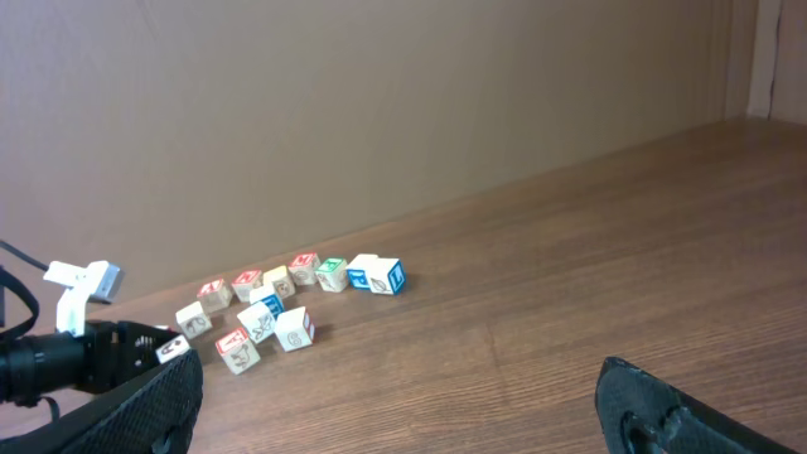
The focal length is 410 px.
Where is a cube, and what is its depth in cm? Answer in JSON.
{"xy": [233, 346], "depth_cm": 40.6}
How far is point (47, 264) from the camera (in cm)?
63.2
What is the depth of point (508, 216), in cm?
53.8
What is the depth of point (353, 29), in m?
0.524
